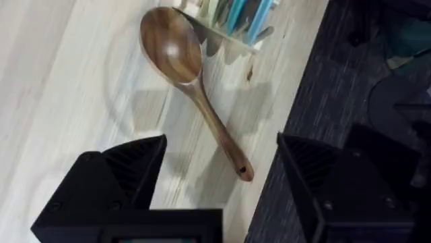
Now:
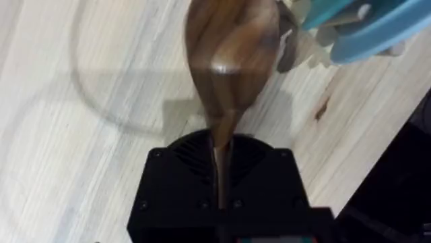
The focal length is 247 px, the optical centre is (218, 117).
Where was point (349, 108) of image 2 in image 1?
[266, 71]
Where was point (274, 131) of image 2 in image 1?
[224, 92]
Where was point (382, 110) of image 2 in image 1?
[286, 70]
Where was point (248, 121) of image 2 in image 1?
[207, 87]
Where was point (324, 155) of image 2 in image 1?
[259, 103]
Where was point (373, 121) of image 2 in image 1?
[282, 77]
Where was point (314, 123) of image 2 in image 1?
[247, 82]
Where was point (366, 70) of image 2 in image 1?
[269, 47]
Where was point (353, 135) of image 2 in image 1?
[273, 87]
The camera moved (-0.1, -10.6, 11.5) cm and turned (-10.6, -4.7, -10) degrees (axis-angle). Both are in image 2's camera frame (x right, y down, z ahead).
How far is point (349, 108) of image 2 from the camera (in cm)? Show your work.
Match in image 1: (266, 71)
Lens distortion: small
With the camera's turn undone = (266, 71) rotated by (10.6, 4.7, 10) degrees = (302, 32)
Parallax in y = 32 - 108 = -76 px
Pixels from centre = 32 - 117 = -85 px
Depth = (focal length * move down - pixels from centre * move ahead) / parallax = (247 * (-10.6) - (-85) * 11.5) / (-76) = (-2618.2 - (-977.5)) / (-76) = -1640.7 / (-76) = 21.6 cm
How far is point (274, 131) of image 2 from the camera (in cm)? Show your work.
Match in image 1: (224, 92)
Lens distortion: small
With the camera's turn undone = (224, 92) rotated by (10.6, 4.7, 10) degrees = (253, 48)
Parallax in y = 48 - 131 = -83 px
Pixels from centre = 48 - 117 = -69 px
Depth = (focal length * move down - pixels from centre * move ahead) / parallax = (247 * (-10.6) - (-69) * 11.5) / (-83) = (-2618.2 - (-793.5)) / (-83) = -1824.7 / (-83) = 22.0 cm
